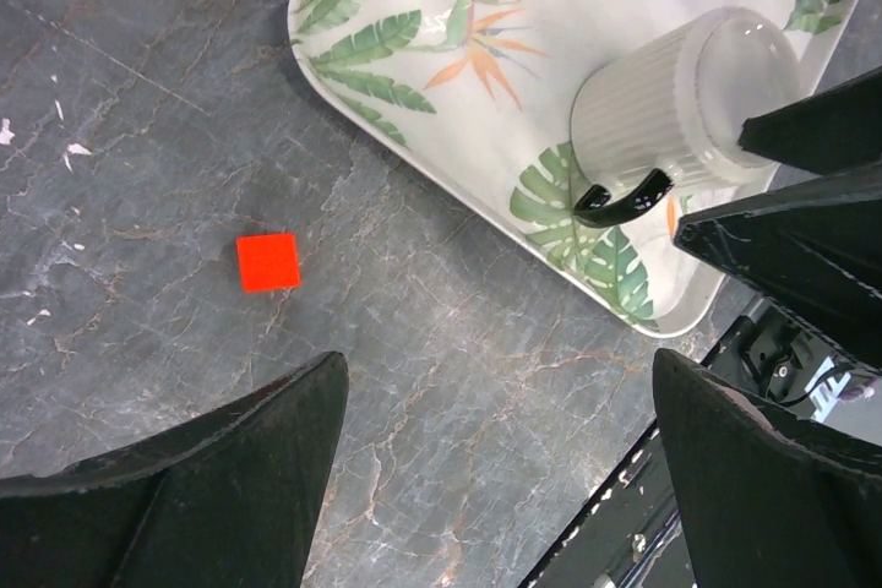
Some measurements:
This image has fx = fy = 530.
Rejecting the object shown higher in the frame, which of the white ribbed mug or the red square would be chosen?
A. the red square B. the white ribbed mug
A.
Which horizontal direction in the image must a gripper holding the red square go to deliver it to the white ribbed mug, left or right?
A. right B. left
A.
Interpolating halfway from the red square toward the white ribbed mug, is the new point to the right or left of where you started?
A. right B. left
A.
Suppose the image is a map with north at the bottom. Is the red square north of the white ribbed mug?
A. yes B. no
A.
